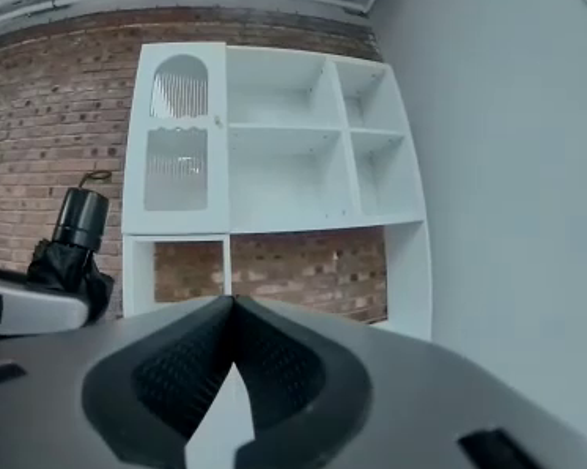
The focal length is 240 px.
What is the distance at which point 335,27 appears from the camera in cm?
112.7

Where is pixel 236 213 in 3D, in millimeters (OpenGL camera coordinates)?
(-203, 74, -844)

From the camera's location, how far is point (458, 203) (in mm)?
972

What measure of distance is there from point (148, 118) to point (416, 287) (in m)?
1.074

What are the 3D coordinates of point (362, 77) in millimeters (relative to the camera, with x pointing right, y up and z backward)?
(320, 636, -871)

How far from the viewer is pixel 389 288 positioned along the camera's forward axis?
103.6 centimetres

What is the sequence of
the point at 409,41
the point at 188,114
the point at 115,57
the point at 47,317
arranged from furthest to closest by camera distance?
1. the point at 409,41
2. the point at 115,57
3. the point at 188,114
4. the point at 47,317

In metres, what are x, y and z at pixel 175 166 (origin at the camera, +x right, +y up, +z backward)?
(-0.319, 0.180, -0.573)

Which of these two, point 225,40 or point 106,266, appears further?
point 225,40

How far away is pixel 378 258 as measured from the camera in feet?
3.703

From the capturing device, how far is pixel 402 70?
1.090 metres

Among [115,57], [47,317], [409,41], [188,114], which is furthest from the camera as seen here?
[409,41]

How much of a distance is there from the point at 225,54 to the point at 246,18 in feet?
2.242

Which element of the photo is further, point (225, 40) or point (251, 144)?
point (225, 40)

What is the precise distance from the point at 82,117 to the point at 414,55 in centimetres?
166.2

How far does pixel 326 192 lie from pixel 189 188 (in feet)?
1.653

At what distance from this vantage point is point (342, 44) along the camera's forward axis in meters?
1.127

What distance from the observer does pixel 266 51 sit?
2.195 feet

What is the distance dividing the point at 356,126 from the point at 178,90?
2.567 ft

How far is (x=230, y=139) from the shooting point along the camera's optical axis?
2.321ft

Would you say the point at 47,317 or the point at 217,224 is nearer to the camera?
the point at 47,317

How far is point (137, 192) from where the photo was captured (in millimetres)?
534

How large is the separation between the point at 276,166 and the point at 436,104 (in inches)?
32.36
